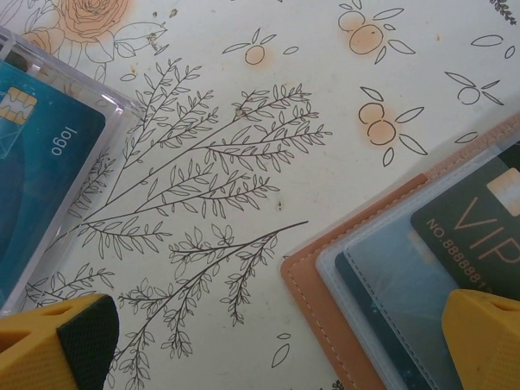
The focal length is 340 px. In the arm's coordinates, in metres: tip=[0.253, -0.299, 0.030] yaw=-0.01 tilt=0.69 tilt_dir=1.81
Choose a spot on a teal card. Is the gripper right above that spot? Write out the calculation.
Teal card: at (43, 166)
Spot straight below the gripper: (292, 300)
Error right in the picture ~ -0.089 m
Error up in the picture ~ 0.048 m
Picture right, in the arm's axes = (cos(yaw), sin(yaw)) = (cos(-0.01), sin(-0.01)) = (1.000, -0.010)
Picture up, in the arm's axes = (-sin(yaw), cos(yaw)) = (0.010, 1.000)
Move = error right * picture right + error up * picture up = -0.089 * (1.000, -0.010) + 0.048 * (0.010, 1.000) = (-0.089, 0.049) m
Target = tip + move = (0.253, -0.299) + (-0.089, 0.049) = (0.164, -0.250) m
Distance to move = sqrt((-0.089)**2 + 0.049**2) = 0.102 m
Lined up (within 0.02 m)? 0.102 >= 0.02, so no
